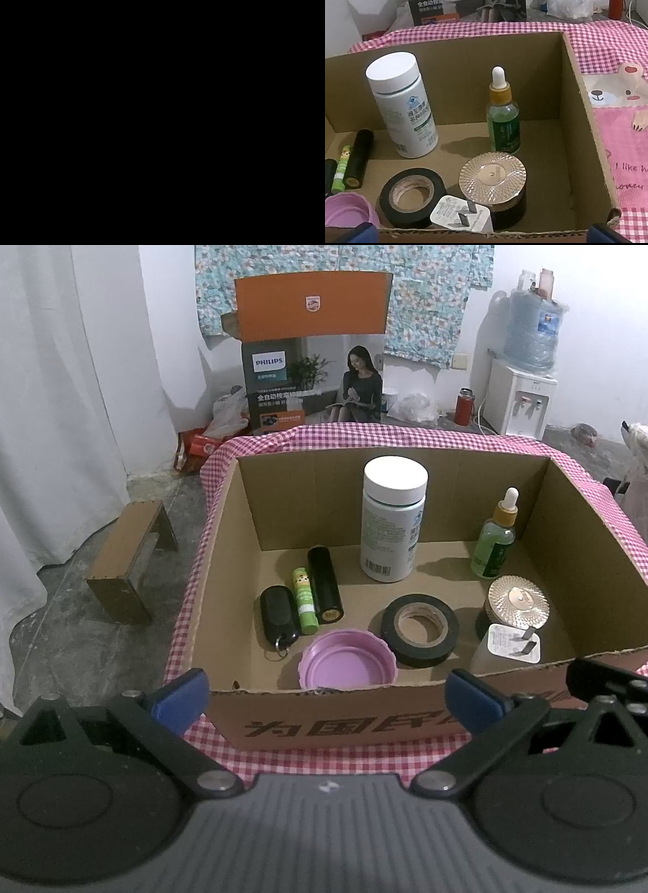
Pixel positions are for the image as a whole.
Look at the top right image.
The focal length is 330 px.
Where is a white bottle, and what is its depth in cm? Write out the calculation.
Position in the image: (402, 109)
Edges: (381, 113), (427, 97)
Apparent size = sqrt((427 - 381)^2 + (113 - 97)^2) = 49 px
True size ≈ 5.2 cm
Depth = focal length * true size / apparent size = 330 * 5.2 / 49 = 35.0 cm
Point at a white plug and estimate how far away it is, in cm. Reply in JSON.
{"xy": [462, 217], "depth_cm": 26.9}
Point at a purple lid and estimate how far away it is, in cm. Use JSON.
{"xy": [345, 210], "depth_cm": 31.3}
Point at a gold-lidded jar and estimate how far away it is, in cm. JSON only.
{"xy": [493, 180], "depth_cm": 29.0}
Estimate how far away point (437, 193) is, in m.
0.30
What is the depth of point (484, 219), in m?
0.27
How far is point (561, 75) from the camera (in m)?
0.35
